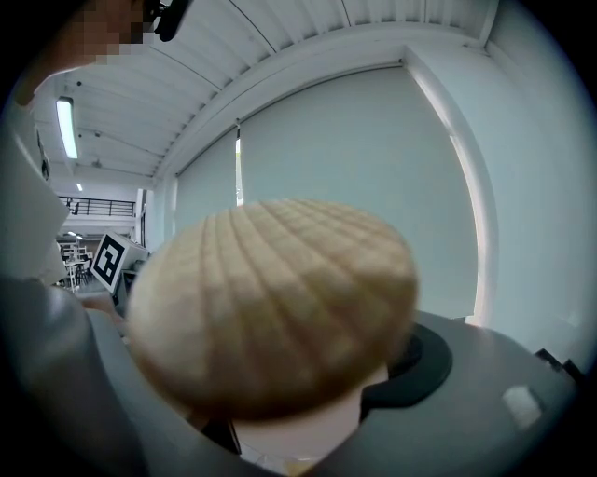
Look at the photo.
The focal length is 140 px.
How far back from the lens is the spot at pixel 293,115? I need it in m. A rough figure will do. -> 0.99 m
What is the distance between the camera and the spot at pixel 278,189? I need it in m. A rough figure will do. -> 1.08 m
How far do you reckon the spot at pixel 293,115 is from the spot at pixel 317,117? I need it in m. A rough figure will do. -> 0.24 m
